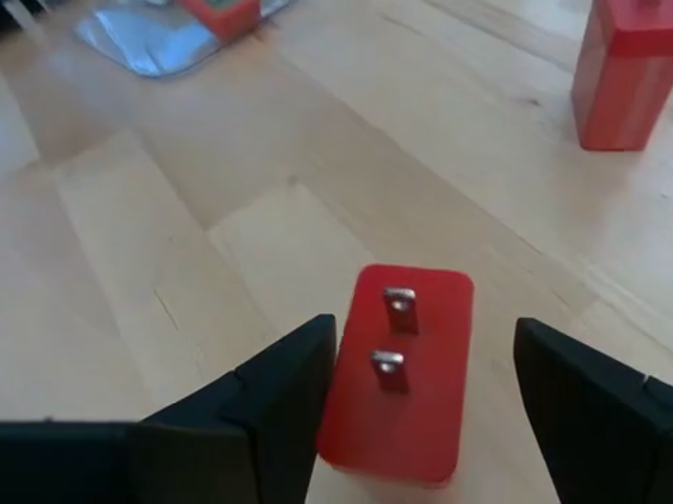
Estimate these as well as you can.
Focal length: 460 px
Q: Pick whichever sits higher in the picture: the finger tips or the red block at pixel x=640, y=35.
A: The red block at pixel x=640, y=35
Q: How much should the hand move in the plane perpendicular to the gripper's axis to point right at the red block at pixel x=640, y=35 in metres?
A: Right 0.077 m, then up 0.074 m
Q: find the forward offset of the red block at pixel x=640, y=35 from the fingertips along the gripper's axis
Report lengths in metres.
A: 0.073 m
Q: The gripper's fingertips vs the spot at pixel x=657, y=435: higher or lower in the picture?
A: Higher
